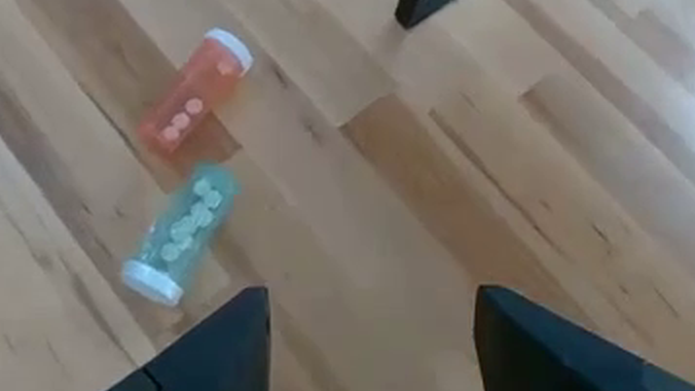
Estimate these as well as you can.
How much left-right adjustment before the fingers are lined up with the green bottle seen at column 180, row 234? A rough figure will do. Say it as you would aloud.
seven centimetres left
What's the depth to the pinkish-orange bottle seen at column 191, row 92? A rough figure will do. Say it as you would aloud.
thirty-one centimetres
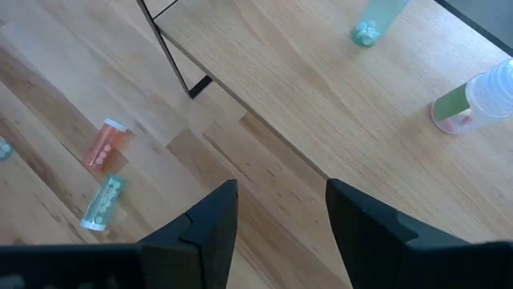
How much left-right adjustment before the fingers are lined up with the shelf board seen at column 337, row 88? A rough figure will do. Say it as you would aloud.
five centimetres right
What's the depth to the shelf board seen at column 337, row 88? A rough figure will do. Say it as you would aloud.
twenty-one centimetres
